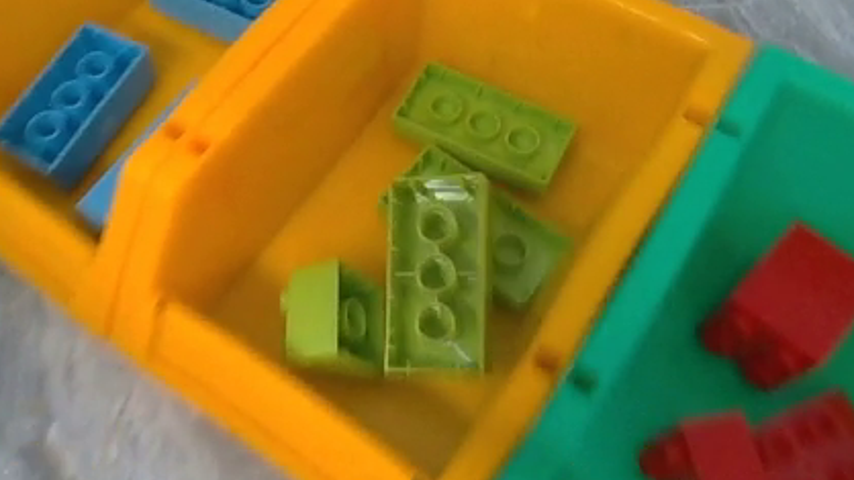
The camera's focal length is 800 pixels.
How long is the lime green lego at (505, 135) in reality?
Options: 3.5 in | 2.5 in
2.5 in
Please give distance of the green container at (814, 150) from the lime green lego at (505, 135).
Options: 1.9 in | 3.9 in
3.9 in
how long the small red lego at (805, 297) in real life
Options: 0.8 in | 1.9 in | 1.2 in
1.9 in
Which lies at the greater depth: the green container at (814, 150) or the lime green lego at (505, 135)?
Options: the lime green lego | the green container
the lime green lego
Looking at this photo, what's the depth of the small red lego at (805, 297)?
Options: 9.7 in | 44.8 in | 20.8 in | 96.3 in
9.7 in
